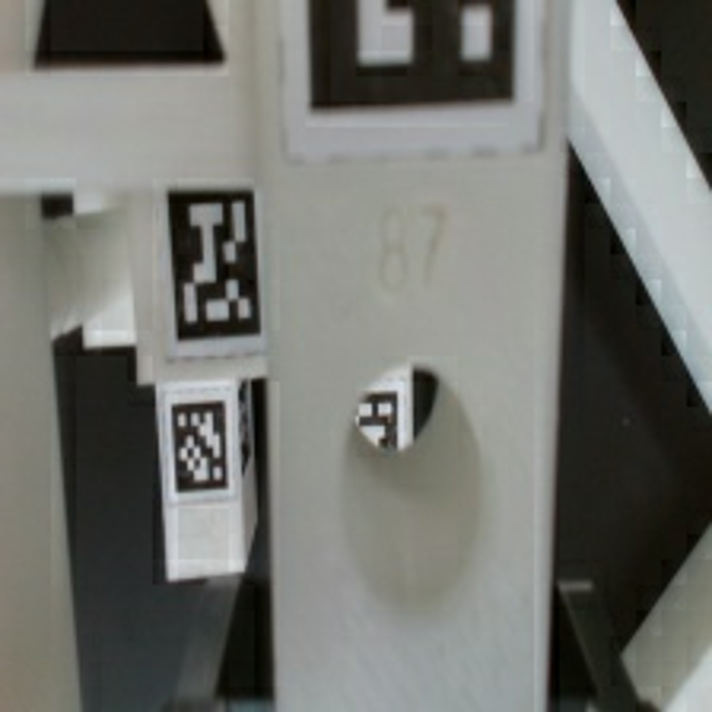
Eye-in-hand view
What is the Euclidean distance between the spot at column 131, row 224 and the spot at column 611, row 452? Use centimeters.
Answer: Around 19.7 cm.
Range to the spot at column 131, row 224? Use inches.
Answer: Around 4.6 in.
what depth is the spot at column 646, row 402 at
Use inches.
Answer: Around 8.6 in.
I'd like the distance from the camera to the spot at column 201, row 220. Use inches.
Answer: Around 4.6 in.
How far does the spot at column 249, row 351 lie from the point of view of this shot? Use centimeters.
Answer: Around 12.2 cm.
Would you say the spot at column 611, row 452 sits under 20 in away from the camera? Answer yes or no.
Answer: Yes.
